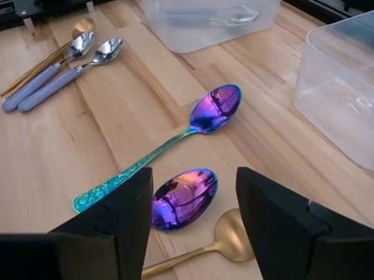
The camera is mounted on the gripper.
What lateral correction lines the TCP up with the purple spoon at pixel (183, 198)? Left by 0.2 centimeters.
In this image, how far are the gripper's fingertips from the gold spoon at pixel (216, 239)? Approximately 12.8 centimeters.
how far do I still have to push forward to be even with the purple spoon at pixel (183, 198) Approximately 8.9 centimeters.
